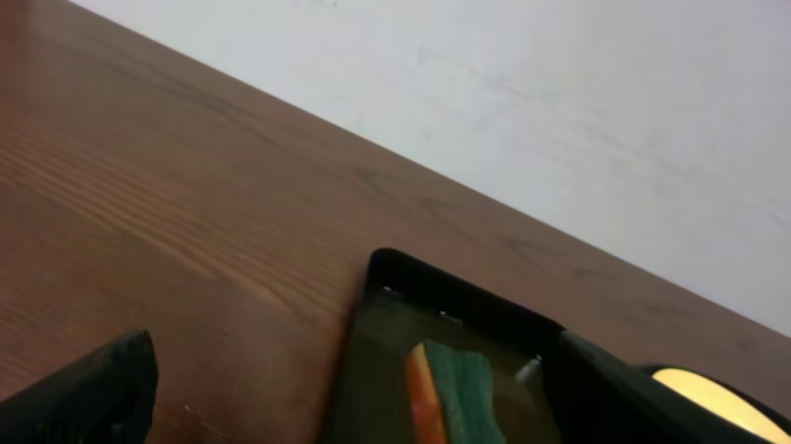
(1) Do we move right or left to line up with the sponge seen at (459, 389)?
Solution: Pretty sure it's right.
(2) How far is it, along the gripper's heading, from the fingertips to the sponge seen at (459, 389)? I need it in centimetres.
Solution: 12.7cm ahead.
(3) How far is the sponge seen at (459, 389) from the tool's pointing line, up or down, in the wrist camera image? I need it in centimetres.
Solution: Just 15.8cm down.
